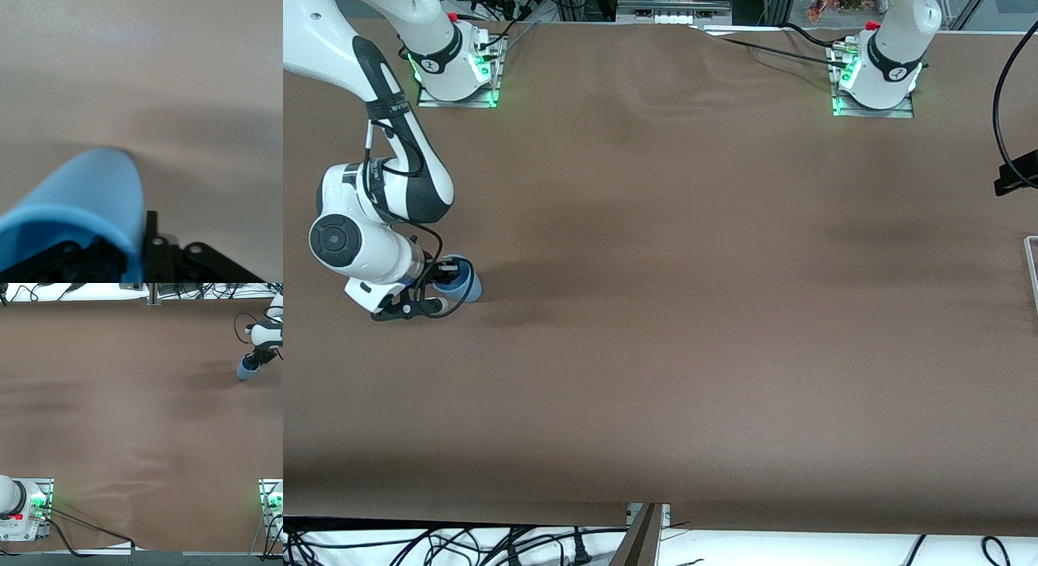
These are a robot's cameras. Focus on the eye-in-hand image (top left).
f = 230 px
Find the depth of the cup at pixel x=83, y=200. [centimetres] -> 11.7 cm.
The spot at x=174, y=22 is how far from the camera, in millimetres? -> Its depth is about 166 mm.
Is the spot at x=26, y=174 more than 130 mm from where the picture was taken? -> yes
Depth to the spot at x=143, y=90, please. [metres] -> It's about 0.182 m away.
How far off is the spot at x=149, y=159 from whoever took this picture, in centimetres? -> Roughly 19.9 cm from the viewpoint.
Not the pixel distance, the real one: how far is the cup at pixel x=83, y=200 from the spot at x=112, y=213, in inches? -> They're about 0.6 in apart.
